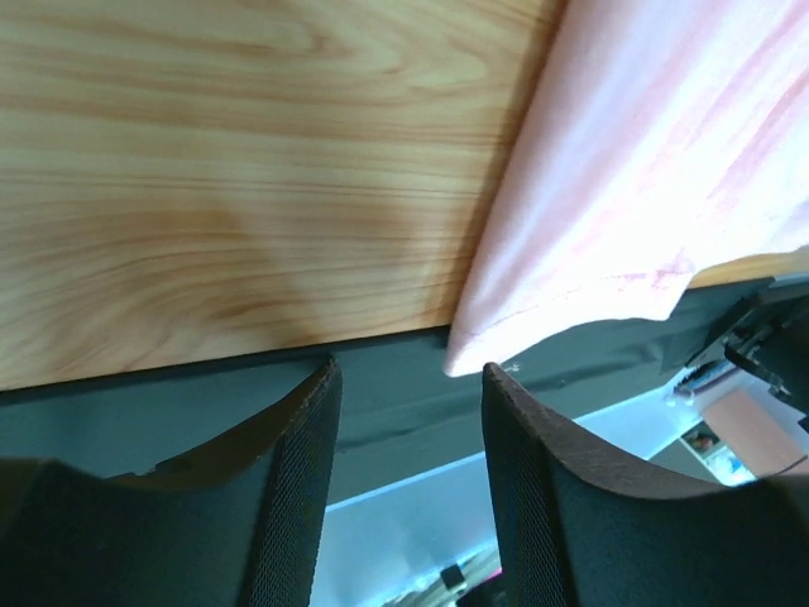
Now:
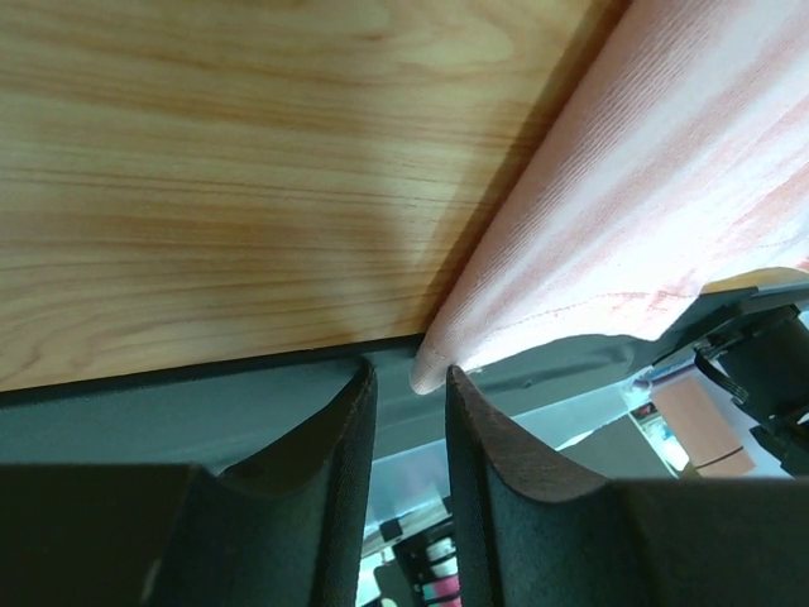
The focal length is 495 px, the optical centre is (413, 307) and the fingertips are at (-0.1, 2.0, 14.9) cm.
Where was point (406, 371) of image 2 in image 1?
[438, 362]
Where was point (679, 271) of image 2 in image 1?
[671, 250]
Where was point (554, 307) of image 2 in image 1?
[563, 290]
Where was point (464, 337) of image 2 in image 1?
[485, 313]
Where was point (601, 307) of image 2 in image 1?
[607, 290]
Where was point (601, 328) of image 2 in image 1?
[613, 312]
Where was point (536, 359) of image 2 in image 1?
[564, 356]
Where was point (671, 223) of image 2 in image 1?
[646, 205]
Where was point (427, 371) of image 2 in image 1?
[459, 351]
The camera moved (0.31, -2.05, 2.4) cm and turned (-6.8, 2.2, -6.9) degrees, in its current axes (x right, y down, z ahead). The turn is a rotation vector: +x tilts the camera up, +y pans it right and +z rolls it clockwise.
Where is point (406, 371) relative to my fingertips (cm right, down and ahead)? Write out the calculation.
Match in image 1: (438, 362)
Lens distortion: small
Without the rotation = (438, 362) rotated by (6.8, -2.2, 6.9) degrees = (416, 305)
Disparity in y = 305 - 371 = -66 px
Pixels from centre = 305 - 307 = -2 px
Depth = (focal length * move down - pixels from centre * move ahead) / disparity = (495 * (-2.05) - (-2) * 2.4) / (-66) = (-1014.75 - (-4.8)) / (-66) = -1009.95 / (-66) = 15.3 cm
Right of the camera = (x - centre x) * depth / focal length = (406 - 413) * 15.3 / 495 = -0.2 cm
Down from the camera = (y - centre y) * depth / focal length = (371 - 307) * 15.3 / 495 = 2.0 cm
From the fingertips = (right, down, depth) - fingertips = (-0.2, 2.0, 15.3) - (-0.1, 2.0, 14.9) = (-0.1, 0.0, 0.4) cm
Would closing now pinch that exact spot? yes
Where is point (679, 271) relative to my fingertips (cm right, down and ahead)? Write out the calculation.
Match in image 1: (671, 250)
Lens distortion: small
Without the rotation = (671, 250) rotated by (6.8, -2.2, 6.9) degrees = (660, 222)
Disparity in y = 222 - 271 = -49 px
Pixels from centre = 222 - 307 = -85 px
Depth = (focal length * move down - pixels from centre * move ahead) / disparity = (495 * (-2.05) - (-85) * 2.4) / (-49) = (-1014.75 - (-204)) / (-49) = -810.75 / (-49) = 16.5 cm
Right of the camera = (x - centre x) * depth / focal length = (679 - 413) * 16.5 / 495 = 8.9 cm
Down from the camera = (y - centre y) * depth / focal length = (271 - 307) * 16.5 / 495 = -1.2 cm
From the fingertips = (right, down, depth) - fingertips = (8.9, -1.2, 16.5) - (-0.1, 2.0, 14.9) = (9.0, -3.2, 1.6) cm
Would closing now pinch that exact spot? no
